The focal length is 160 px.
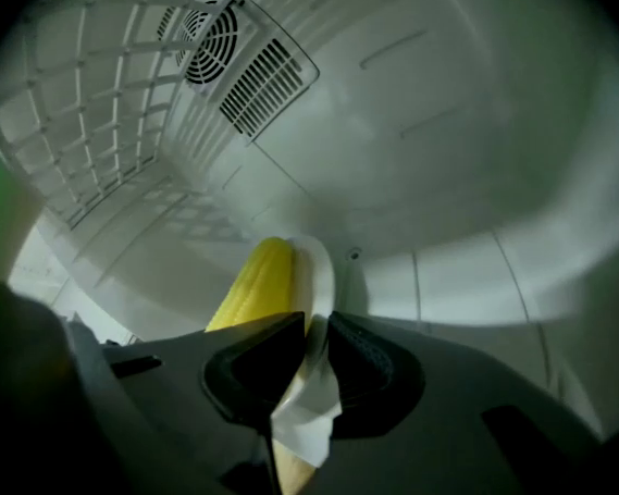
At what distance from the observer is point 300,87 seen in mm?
96

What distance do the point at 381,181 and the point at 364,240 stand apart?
62mm

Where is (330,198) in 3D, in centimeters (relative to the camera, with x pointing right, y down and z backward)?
(2.1, -5.1, -16.4)

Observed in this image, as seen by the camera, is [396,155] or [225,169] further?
[225,169]

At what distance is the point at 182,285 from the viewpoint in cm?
18.7

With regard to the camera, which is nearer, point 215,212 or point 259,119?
point 259,119

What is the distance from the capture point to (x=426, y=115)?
0.080 m

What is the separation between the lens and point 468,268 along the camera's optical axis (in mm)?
82

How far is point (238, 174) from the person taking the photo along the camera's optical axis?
0.180m

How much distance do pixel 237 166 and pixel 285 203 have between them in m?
0.072

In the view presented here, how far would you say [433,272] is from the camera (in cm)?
9.9

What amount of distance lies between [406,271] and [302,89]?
16.5 cm

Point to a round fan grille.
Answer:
(223, 41)

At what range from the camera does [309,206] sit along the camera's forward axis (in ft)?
0.592

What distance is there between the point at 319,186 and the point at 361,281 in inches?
3.94

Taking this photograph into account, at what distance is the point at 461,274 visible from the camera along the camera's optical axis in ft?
0.274

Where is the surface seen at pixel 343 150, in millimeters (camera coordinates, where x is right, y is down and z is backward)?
(28, -82, -125)

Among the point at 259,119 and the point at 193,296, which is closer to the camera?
the point at 259,119
